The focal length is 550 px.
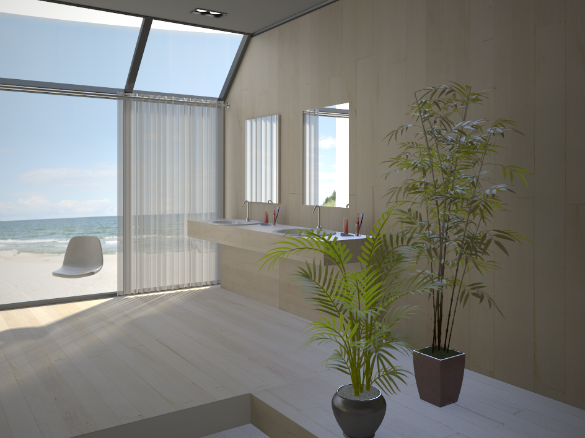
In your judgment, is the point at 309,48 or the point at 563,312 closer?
the point at 563,312

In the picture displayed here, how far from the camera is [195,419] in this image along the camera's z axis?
301 centimetres

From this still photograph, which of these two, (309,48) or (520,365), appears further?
(309,48)

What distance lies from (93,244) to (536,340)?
12.8ft

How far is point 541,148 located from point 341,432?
1.88m

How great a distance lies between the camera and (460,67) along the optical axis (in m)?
3.50

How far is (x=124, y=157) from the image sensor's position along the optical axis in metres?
5.61

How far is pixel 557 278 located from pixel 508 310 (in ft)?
1.26

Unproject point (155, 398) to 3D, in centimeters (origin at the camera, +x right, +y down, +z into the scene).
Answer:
(-76, 99, 311)

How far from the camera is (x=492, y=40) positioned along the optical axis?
10.8 ft

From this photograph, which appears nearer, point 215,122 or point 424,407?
point 424,407

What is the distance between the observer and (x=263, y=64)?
5.51 m

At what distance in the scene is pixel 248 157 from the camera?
19.0 ft

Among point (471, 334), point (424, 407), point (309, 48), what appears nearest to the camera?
point (424, 407)

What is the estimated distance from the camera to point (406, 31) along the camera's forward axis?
3.87 meters

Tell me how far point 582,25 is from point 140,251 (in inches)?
176

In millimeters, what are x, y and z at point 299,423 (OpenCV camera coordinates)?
(35, 1016, 2812)

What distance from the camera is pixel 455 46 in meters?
3.53

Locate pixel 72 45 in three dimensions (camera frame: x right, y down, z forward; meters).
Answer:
(-6.01, -4.74, 14.64)

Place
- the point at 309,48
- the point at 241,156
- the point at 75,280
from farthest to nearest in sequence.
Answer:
the point at 75,280 → the point at 241,156 → the point at 309,48

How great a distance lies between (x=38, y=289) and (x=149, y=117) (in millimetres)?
10918

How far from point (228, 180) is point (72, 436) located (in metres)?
3.86

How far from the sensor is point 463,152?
2.74 metres
